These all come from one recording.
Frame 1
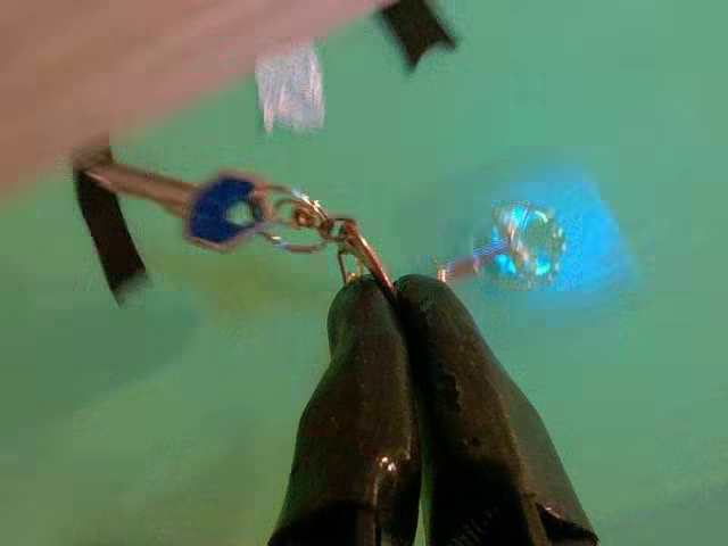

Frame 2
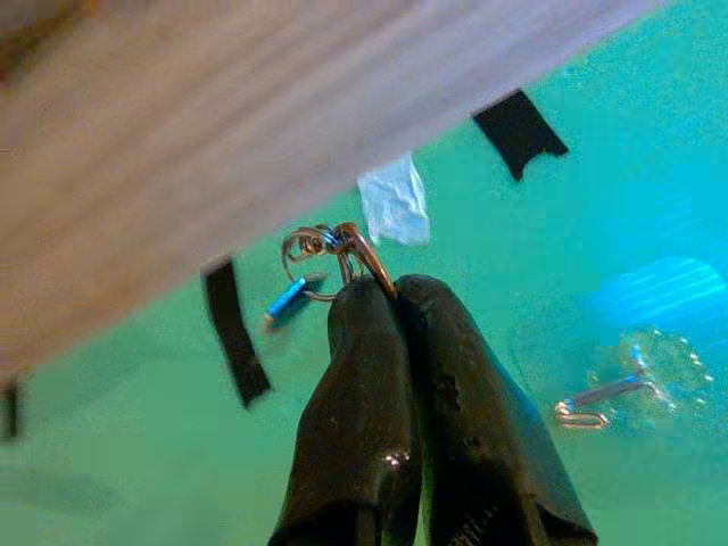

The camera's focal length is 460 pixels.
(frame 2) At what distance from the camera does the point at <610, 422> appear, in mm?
136
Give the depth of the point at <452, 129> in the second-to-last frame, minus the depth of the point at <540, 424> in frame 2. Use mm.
93
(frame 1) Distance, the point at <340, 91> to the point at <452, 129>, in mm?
44
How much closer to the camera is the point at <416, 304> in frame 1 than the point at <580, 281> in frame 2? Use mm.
66
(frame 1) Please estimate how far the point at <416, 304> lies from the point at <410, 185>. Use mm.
83
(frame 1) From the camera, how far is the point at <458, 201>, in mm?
151
